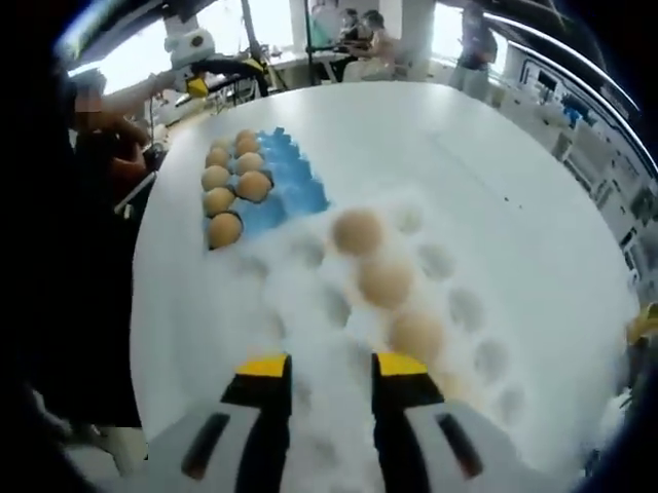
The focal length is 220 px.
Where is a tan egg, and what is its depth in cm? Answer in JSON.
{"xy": [357, 226], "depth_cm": 17.7}
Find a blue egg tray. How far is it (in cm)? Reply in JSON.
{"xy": [298, 195], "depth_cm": 22.5}
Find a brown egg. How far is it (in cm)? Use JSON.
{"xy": [218, 199], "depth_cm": 20.4}
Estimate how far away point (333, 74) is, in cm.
162.5
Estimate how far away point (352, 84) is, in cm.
58.9
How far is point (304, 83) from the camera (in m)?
1.713
